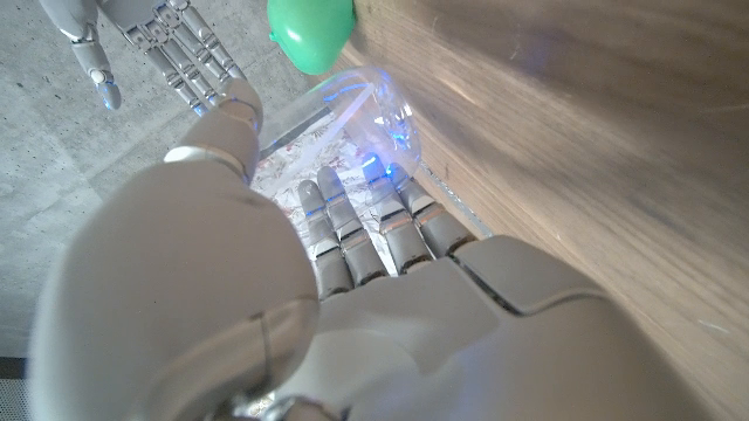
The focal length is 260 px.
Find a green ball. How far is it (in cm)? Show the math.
Position in the image: (311, 28)
Edges: (270, 37), (348, 37)
Span in the image = 348 - 270 = 78 px
Actual span: about 7.0 cm
Distance from the camera = focal length * actual span / span in the image = 260 * 7.0 / 78 = 23.3 cm
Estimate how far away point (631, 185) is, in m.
0.103
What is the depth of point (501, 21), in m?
0.115
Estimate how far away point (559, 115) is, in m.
0.114
